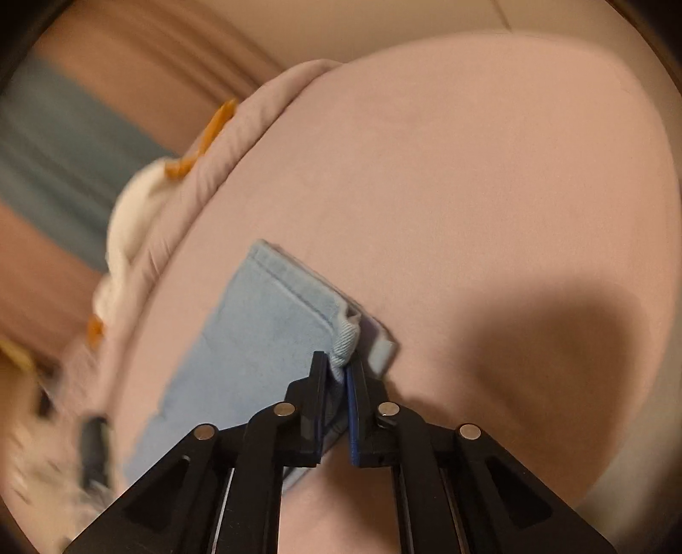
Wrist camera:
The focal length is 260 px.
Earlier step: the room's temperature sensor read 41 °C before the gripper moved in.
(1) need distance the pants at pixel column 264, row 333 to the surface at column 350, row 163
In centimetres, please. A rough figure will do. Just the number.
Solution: 15
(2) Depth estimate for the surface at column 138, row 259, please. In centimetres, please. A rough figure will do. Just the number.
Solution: 54
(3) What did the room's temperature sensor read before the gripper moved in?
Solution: It read 41 °C.
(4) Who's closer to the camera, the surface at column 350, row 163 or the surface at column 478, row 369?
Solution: surface at column 478, row 369
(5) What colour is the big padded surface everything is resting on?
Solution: Pale pink
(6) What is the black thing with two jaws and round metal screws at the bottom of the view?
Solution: A gripper
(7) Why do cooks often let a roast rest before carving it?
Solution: Resting helps the meat hold on to its juices when it is cut.
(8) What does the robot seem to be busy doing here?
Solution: Handling or folding a garment
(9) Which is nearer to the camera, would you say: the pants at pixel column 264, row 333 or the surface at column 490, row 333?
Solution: surface at column 490, row 333
